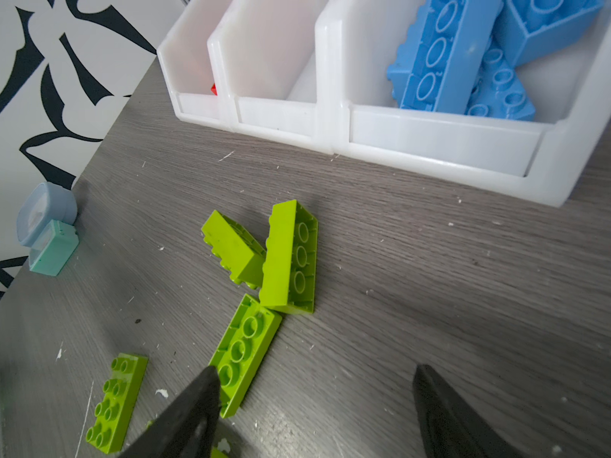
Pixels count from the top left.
Suppose a light puff of air blows the blue brick at column 432, row 73 slightly toward the camera's left. Do the blue brick at column 432, row 73 and the green brick at column 290, row 266 end up further apart or closer together?

Closer together

Which side of the lime green lego at column 106, row 434, left or right from the camera's view, can a gripper come in from sideways with no risk of bumping the blue brick at column 432, row 73?

Left

A list sorted from nearest to farthest from the camera puts the blue brick at column 432, row 73 before the lime green lego at column 106, row 434. Is that order correct or wrong?

Correct

If someone denied that the lime green lego at column 106, row 434 is farther from the camera than the blue brick at column 432, row 73, would they be wrong or right?

Wrong

Excluding the object nearer the left edge of the view, which one remains, the green brick at column 290, row 266 or the lime green lego at column 106, row 434?

The green brick

In image coordinates where y increases downward, which object has the bigger y value: the lime green lego at column 106, row 434 or the blue brick at column 432, row 73?

The lime green lego

